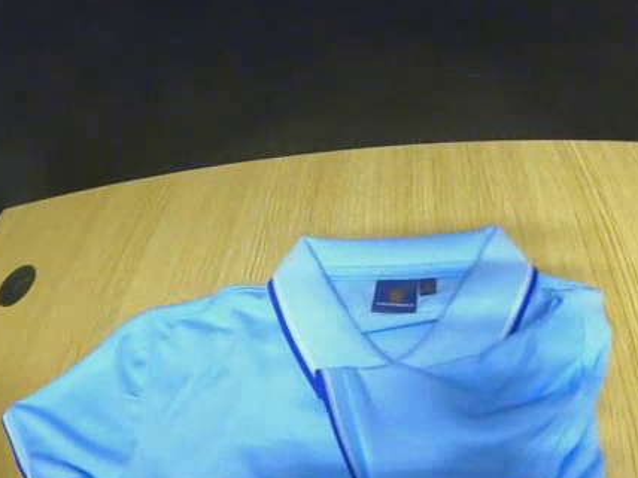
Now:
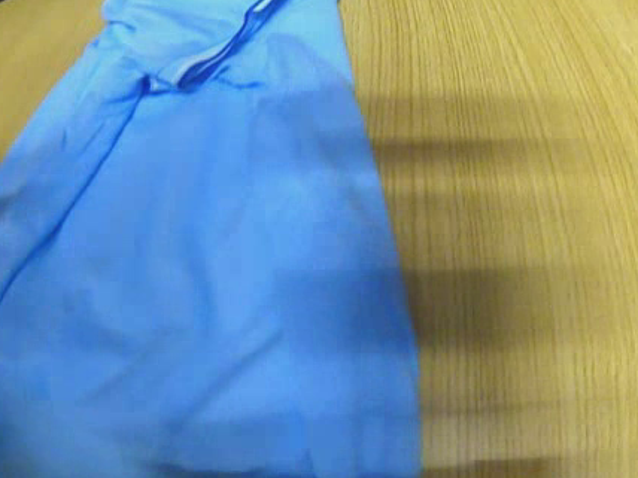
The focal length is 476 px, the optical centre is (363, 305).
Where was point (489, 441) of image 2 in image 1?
out of view
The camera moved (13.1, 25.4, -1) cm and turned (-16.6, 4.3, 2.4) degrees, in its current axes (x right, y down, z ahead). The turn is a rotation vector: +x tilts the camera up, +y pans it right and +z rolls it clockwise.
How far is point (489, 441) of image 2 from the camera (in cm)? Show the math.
Same point in image 1: out of view, so can't triangulate
Depth by eye ≈ 17.1 cm
